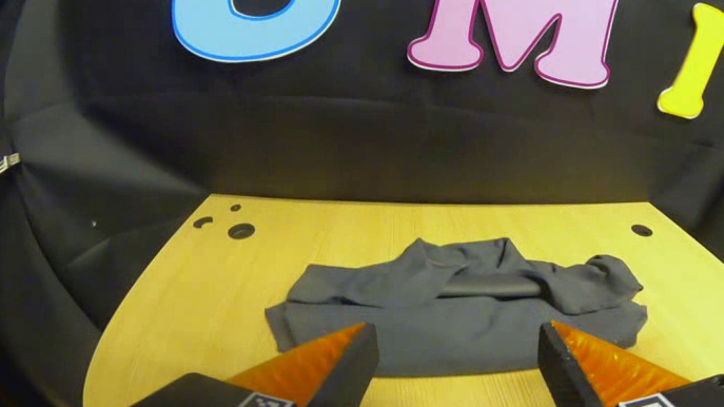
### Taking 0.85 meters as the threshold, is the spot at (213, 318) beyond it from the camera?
No

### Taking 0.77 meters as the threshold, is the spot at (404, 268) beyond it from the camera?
No

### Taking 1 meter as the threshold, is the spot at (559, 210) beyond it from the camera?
No

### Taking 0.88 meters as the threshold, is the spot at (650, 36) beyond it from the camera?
No

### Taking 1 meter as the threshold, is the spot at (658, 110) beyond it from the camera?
No

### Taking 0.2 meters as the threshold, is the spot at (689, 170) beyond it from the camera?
Yes

